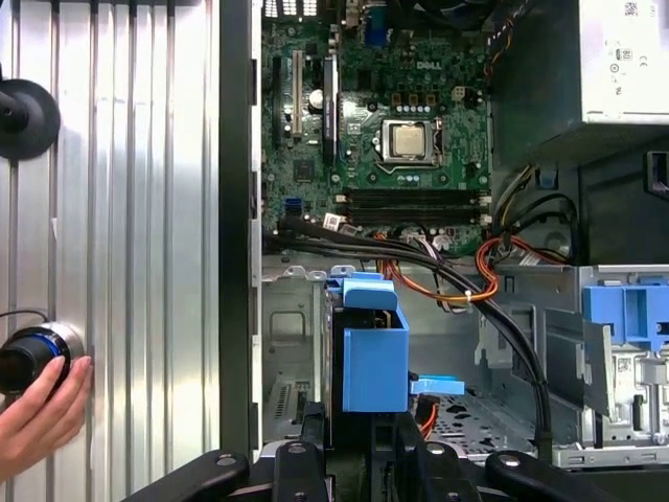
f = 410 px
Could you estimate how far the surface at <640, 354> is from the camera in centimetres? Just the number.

29.2

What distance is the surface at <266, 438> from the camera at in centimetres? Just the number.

28.5

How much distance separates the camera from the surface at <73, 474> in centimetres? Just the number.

42.0

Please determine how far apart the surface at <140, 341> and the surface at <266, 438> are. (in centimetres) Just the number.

21.5

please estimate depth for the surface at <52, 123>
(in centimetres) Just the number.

42.4

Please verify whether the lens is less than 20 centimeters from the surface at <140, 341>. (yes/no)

no

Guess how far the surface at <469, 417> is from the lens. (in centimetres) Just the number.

37.5

